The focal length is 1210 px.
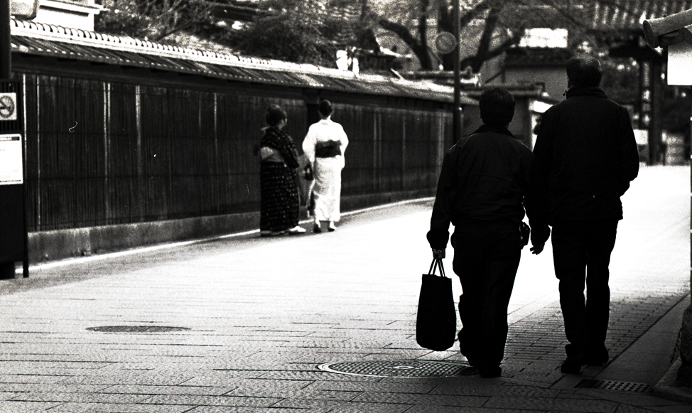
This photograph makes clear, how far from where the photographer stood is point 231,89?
17867 mm

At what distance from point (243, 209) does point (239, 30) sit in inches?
633

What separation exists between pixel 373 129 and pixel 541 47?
25.5 metres

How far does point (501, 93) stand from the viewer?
7329 mm

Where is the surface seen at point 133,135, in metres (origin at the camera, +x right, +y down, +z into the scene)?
(-2.67, -0.89, 15.16)

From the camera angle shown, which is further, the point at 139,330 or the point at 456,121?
the point at 456,121

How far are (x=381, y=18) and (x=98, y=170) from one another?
95.7 ft

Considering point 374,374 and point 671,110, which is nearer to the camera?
point 374,374

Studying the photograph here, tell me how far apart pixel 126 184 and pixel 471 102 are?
17951 millimetres

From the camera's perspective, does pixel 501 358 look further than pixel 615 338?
No

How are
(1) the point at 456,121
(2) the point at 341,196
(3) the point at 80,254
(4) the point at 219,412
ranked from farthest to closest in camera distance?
(1) the point at 456,121 > (2) the point at 341,196 > (3) the point at 80,254 > (4) the point at 219,412

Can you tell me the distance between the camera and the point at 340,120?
22344 millimetres

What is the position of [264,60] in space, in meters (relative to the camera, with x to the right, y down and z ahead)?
(-1.36, -2.43, 20.18)

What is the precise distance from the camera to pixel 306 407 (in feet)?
20.0

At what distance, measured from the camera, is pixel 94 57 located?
1343cm

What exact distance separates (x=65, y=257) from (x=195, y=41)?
1965 cm

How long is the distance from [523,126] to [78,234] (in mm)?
25592

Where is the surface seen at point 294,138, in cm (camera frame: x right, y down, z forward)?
(-86, -113, 2012)

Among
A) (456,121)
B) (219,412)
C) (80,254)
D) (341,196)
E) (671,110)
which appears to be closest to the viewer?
(219,412)

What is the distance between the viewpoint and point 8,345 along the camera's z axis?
314 inches

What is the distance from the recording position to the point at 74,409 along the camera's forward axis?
6017 millimetres

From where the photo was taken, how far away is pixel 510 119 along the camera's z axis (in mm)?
7278

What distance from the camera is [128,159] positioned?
15019mm
